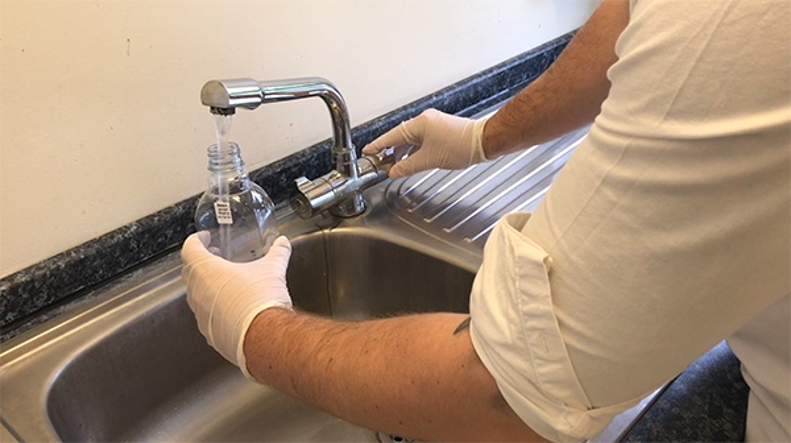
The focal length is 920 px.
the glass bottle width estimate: 82 mm
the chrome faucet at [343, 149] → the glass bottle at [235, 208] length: 156 mm
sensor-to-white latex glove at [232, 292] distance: 858 mm
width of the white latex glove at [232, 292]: 104 mm
